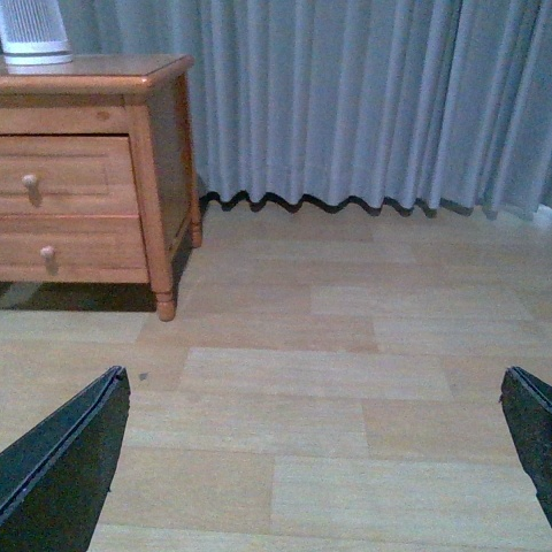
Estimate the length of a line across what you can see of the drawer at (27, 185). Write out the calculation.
True span ≈ 13.4 cm
Opposite edges: (27, 137), (27, 213)
Span in pixels = 213 − 137 = 76 px
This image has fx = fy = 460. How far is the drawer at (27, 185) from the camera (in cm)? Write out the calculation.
Depth = focal length × true span / span in pixels = 460 × 13.4 / 76 = 81.1 cm
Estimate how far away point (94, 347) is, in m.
0.930
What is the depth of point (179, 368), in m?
0.890
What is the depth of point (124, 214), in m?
0.827
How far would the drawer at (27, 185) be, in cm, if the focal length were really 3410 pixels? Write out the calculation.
Depth = focal length × true span / span in pixels = 3410 × 13.4 / 76 = 601.2 cm
